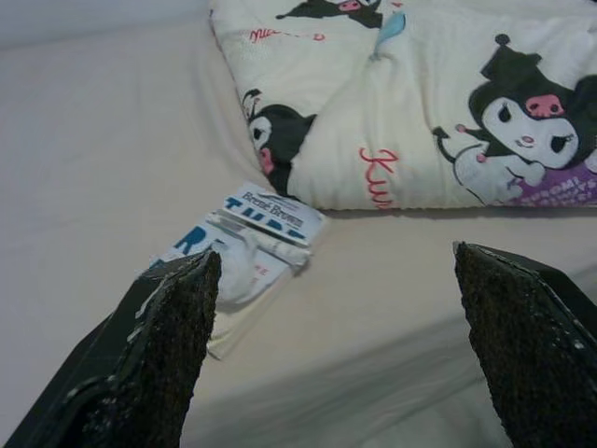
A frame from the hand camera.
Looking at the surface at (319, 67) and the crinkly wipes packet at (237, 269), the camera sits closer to the crinkly wipes packet at (237, 269).
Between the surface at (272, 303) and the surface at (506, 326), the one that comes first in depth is the surface at (506, 326).
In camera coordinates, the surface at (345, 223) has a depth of 0.48 m.
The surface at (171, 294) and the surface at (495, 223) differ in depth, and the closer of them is the surface at (171, 294).
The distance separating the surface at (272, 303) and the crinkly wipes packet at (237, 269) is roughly 0.06 m.
